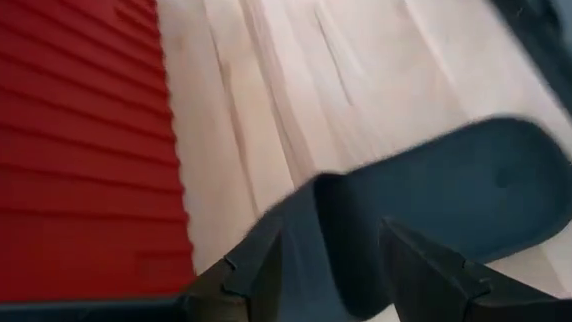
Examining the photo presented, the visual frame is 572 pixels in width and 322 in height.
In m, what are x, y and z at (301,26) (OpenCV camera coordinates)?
(0.016, -0.133, 0.323)

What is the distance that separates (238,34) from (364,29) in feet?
0.519

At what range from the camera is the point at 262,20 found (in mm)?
358

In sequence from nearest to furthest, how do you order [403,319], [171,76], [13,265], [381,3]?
[403,319]
[13,265]
[381,3]
[171,76]

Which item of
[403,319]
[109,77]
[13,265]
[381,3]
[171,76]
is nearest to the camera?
[403,319]

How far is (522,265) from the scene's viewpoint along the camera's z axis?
0.604ft

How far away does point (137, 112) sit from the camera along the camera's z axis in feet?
1.182

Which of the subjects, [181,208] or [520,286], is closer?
[520,286]

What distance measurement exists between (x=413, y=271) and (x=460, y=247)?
13.4 cm

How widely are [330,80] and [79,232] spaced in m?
0.240

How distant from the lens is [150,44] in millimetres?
431

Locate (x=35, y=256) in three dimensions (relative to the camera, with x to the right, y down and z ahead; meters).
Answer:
(-0.170, 0.065, 0.224)

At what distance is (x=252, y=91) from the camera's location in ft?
1.127

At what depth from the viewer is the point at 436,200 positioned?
20.3 cm

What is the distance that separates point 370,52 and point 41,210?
0.925 feet

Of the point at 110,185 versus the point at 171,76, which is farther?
the point at 171,76

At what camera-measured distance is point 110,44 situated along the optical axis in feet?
1.212

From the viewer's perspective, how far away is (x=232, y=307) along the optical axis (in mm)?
53

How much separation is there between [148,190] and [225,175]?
0.251ft

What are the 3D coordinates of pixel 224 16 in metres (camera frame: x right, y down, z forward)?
(-0.074, -0.174, 0.398)

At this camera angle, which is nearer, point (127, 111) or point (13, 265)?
point (13, 265)

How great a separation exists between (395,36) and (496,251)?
0.583ft

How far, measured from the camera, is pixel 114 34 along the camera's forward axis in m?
0.383
